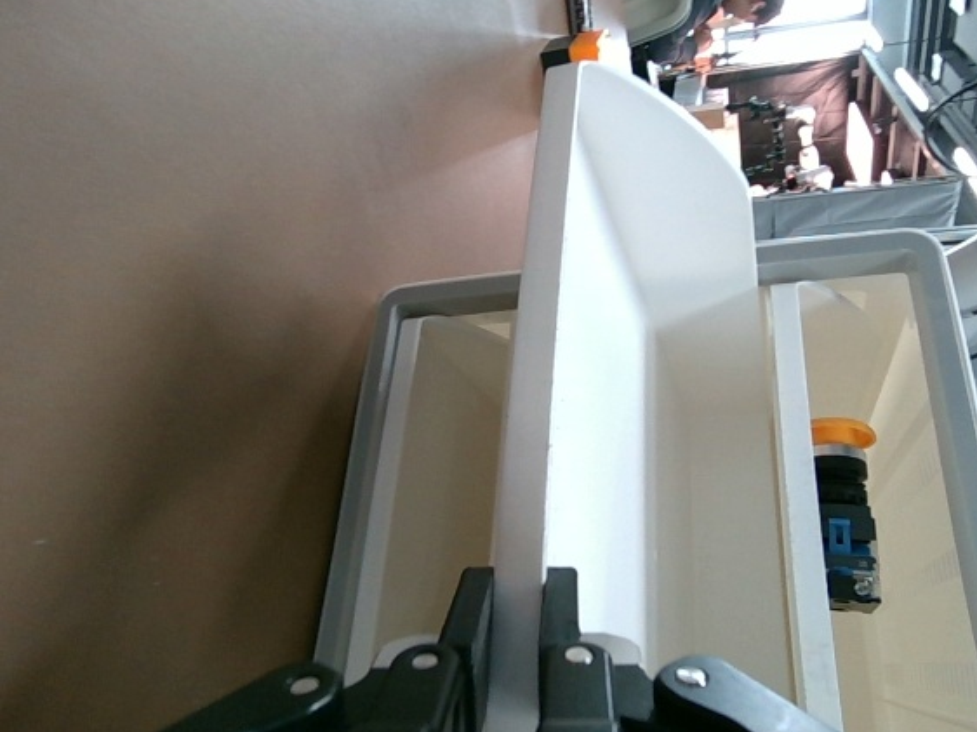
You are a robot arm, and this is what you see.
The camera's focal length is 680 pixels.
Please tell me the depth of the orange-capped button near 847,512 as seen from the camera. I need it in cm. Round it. It's roughly 28 cm from the lens.
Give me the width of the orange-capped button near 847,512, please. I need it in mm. 21 mm or so.
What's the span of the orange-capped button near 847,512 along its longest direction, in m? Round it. Around 0.08 m long.
